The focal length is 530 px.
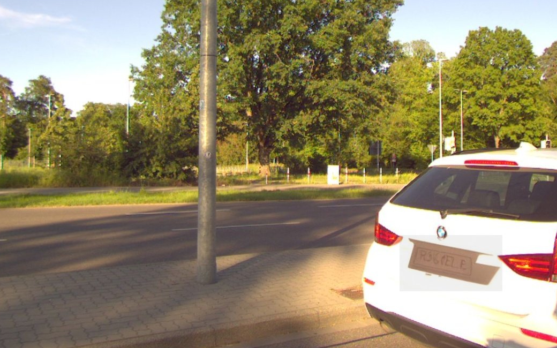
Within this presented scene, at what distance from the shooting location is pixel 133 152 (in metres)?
26.4

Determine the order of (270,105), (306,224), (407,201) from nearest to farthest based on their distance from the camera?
(407,201)
(306,224)
(270,105)

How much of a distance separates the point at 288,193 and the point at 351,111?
24043 millimetres

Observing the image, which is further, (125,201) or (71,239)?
(125,201)

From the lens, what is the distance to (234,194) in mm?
19063

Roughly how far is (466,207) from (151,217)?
31.6 ft

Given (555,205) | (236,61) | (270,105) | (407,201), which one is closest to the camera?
(555,205)

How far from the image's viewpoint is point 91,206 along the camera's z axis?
1425 cm

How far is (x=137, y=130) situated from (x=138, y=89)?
1342cm

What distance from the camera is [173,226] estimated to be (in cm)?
1014

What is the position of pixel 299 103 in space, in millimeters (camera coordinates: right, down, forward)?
(1721, -5842, 45248)

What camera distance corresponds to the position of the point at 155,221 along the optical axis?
1106 centimetres

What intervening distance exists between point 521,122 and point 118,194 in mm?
72063

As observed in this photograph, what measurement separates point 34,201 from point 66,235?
752 cm

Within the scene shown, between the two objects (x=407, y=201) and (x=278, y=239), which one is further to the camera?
(x=278, y=239)

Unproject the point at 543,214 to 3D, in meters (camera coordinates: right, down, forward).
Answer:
(1.31, 0.19, 2.66)

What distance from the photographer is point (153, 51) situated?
4475 cm

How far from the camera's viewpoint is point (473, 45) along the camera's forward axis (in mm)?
79525

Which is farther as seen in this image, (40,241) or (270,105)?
(270,105)

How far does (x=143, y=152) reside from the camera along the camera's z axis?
86.9ft

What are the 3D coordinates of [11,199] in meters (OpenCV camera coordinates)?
(-7.77, 0.71, 15.14)

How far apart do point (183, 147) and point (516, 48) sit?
2448 inches

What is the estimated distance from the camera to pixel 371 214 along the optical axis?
10.7 ft
